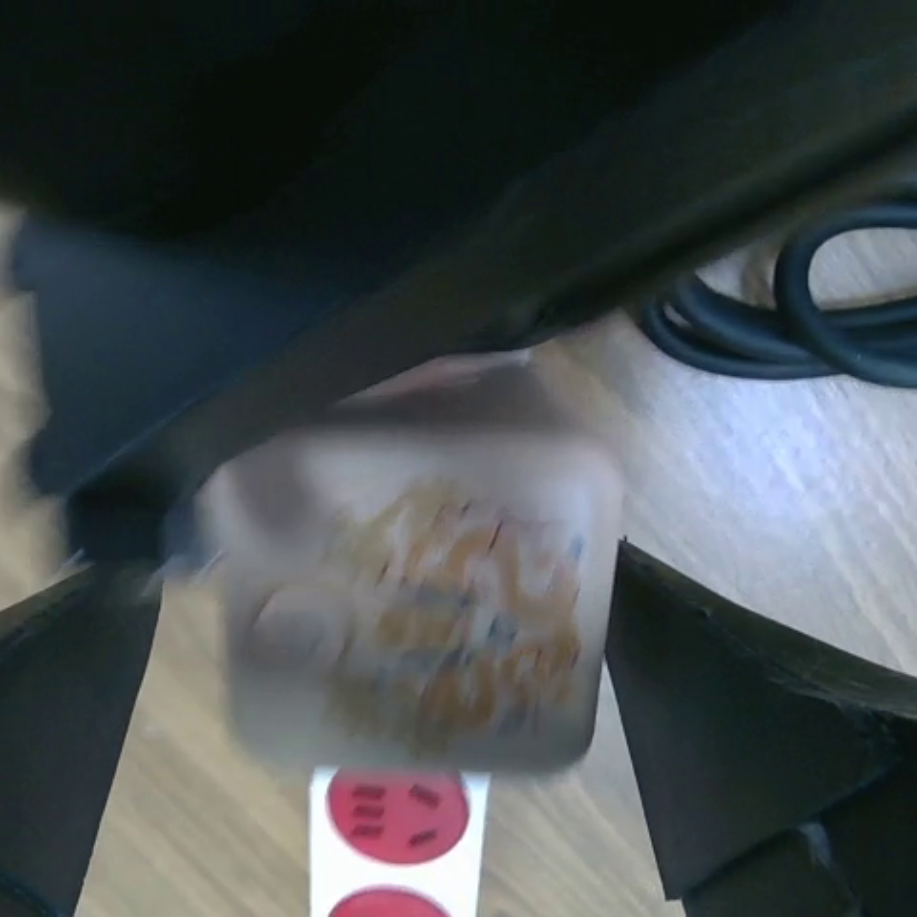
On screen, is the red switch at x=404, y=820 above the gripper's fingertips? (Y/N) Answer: N
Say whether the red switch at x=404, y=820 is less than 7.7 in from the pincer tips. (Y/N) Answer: Y
